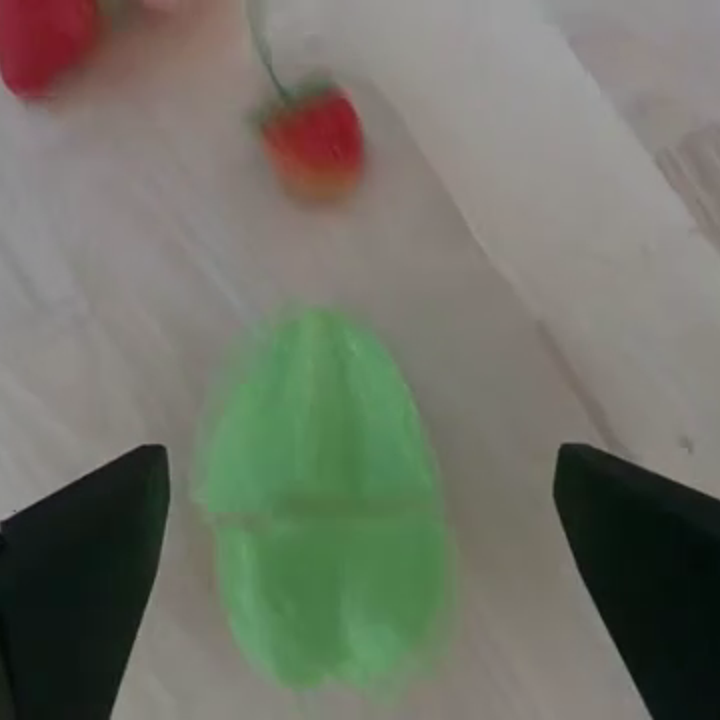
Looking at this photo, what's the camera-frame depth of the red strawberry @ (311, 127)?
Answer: 6.1 inches.
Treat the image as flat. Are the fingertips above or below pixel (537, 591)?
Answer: Above.
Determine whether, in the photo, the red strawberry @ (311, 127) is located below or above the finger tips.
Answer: Above.
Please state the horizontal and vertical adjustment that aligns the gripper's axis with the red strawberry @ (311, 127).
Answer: 0.4 inches left, then 2.2 inches up.
